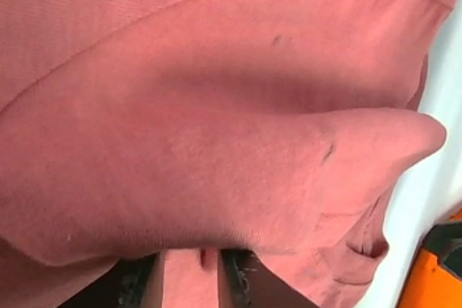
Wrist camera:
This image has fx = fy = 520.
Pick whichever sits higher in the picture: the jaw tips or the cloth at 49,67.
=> the cloth at 49,67
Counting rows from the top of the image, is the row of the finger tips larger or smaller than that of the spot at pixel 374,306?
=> smaller
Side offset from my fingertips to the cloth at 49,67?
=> left 2.3 cm
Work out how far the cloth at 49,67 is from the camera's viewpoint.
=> 9.6 cm
